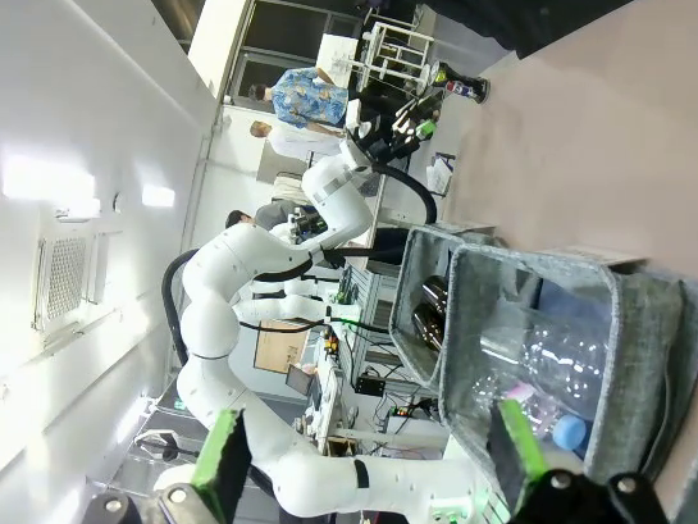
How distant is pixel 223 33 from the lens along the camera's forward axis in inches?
192.44

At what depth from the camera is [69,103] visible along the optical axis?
2.36 meters

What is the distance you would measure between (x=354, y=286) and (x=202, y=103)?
3.69 m

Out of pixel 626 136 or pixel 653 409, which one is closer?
pixel 653 409

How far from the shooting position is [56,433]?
2.65 m

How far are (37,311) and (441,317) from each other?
2.57 metres

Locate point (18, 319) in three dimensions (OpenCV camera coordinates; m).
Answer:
(-1.889, 0.308, 2.143)

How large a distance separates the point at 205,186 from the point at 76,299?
2.69m

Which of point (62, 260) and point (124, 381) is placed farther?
point (124, 381)

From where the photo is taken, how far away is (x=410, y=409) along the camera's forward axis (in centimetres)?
236.4

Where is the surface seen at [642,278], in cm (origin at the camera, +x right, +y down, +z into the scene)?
(21.3, 1.0, 28.9)

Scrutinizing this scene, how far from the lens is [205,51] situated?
16.156 ft

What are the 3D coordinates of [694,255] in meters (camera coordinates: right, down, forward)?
(0.281, -0.008, 0.301)

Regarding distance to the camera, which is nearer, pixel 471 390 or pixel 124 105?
pixel 471 390

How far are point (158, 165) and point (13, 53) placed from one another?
8.017ft

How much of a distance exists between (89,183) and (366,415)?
237.1cm

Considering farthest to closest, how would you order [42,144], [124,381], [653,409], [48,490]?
[124,381] → [48,490] → [42,144] → [653,409]

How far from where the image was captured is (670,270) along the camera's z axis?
326mm

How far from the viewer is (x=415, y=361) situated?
0.74 m

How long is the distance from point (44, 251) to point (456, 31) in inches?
150.11

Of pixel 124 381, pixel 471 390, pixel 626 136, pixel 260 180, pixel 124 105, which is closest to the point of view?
pixel 626 136

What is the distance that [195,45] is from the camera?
4.89 meters

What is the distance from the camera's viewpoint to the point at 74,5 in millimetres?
2059
